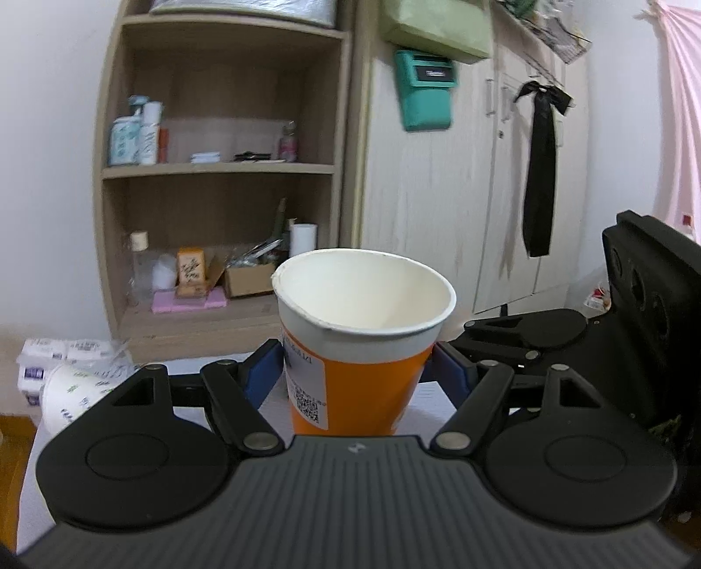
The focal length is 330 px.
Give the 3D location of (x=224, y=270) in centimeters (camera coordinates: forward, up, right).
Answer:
(71.6, -0.1, -30.0)

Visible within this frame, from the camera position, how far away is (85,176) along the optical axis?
64.4 centimetres

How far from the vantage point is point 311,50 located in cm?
62.9

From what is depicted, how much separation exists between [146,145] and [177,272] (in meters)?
0.336

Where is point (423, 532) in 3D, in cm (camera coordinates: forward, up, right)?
(3.6, -3.9, 1.0)

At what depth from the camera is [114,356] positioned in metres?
0.612

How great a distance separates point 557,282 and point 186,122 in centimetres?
140.5

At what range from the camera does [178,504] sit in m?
0.037

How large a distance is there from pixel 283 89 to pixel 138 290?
640mm

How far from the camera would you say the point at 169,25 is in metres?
0.409

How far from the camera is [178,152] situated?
0.705m

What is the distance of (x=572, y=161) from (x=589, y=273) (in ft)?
1.646

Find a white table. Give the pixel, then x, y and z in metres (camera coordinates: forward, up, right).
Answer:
(433, 407), at (0.302, -0.138, 0.079)

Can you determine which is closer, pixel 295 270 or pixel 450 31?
pixel 295 270

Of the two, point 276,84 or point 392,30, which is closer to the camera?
point 392,30

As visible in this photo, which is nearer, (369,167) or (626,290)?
(626,290)

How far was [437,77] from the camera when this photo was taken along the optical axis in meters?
0.564

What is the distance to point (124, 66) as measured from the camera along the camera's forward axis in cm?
44.1

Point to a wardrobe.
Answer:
(438, 174)
